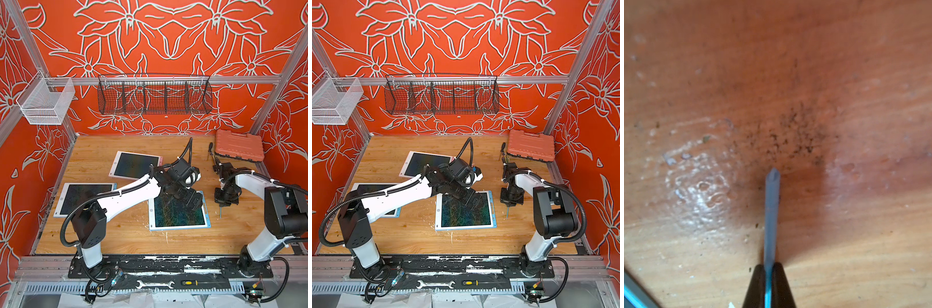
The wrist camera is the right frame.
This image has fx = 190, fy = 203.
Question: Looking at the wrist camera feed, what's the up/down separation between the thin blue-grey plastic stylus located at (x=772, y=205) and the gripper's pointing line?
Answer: Up by 3.9 centimetres.

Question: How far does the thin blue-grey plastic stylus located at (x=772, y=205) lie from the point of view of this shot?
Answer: About 7.9 centimetres.

